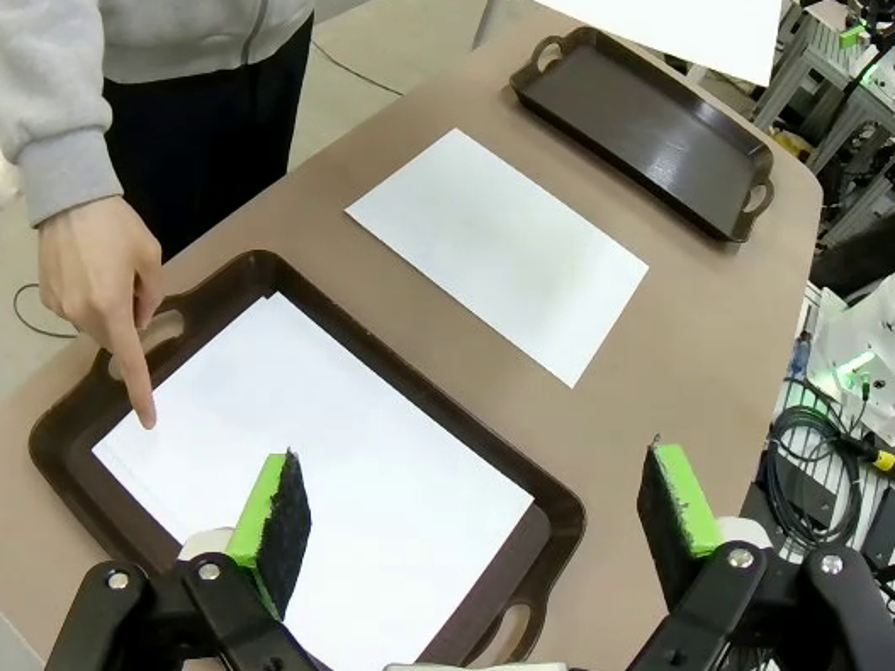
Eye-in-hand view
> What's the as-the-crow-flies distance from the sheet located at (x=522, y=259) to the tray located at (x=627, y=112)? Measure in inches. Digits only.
14.3
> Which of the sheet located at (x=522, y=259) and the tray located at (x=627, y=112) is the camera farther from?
tray
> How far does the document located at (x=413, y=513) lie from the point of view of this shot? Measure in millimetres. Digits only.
469
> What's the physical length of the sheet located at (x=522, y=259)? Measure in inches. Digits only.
11.5
